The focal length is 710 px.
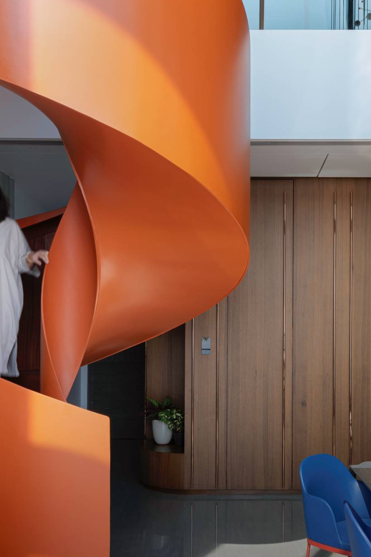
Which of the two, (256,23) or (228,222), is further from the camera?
(256,23)

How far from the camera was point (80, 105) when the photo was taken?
302 cm

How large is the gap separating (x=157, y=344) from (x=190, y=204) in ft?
13.0

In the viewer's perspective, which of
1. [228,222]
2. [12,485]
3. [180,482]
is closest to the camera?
[12,485]

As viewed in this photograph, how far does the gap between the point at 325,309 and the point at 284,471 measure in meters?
1.54

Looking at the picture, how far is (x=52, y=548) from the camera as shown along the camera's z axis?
2894mm

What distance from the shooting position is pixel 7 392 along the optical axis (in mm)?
2994

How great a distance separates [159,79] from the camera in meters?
3.22

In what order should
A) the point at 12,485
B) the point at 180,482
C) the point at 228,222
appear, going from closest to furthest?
1. the point at 12,485
2. the point at 228,222
3. the point at 180,482

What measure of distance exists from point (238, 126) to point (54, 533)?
2206 mm

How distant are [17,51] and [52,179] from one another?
3.67 meters

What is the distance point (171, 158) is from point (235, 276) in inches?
41.7

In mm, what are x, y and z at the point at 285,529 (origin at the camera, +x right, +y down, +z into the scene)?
(756, 1901, 5194)

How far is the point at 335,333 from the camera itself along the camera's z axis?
21.3ft

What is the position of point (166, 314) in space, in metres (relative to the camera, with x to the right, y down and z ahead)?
(-0.11, 0.23, 4.41)

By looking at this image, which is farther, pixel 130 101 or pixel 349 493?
pixel 349 493

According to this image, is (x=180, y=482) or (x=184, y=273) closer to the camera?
(x=184, y=273)

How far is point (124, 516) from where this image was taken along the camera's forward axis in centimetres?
567

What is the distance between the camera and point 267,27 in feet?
17.5

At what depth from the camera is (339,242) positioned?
658 centimetres

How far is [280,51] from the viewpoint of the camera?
5285mm

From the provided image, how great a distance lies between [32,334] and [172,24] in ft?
9.44

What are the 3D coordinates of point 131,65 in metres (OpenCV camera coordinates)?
(-0.22, -0.88, 3.14)
